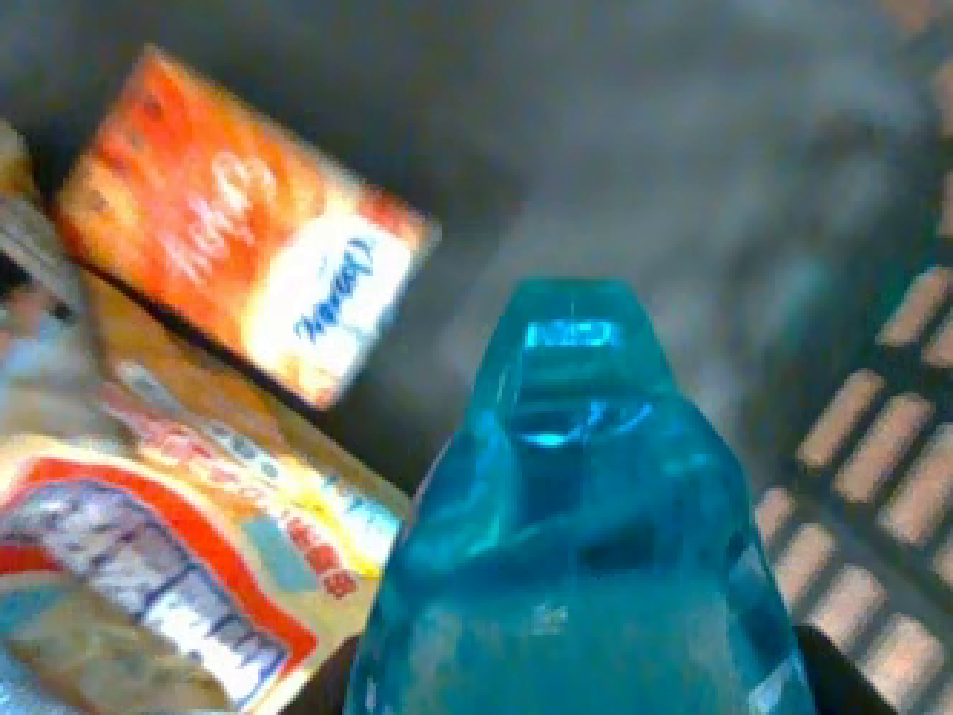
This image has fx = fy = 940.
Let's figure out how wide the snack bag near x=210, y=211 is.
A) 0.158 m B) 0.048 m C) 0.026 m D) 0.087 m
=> B
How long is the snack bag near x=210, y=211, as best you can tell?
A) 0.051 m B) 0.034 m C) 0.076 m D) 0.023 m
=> C
